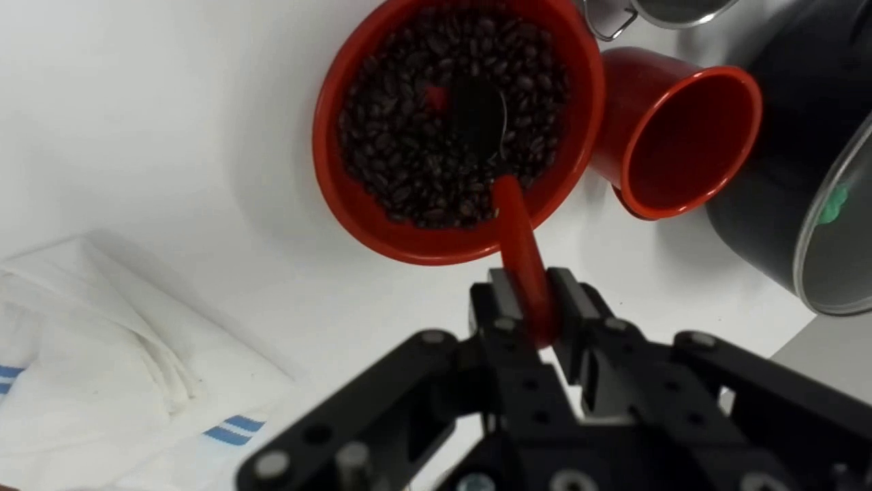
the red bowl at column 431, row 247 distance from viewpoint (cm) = 30
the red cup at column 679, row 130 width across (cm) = 9
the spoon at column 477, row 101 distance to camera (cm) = 29
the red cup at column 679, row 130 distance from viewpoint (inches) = 13
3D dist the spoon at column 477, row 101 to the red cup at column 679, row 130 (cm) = 14
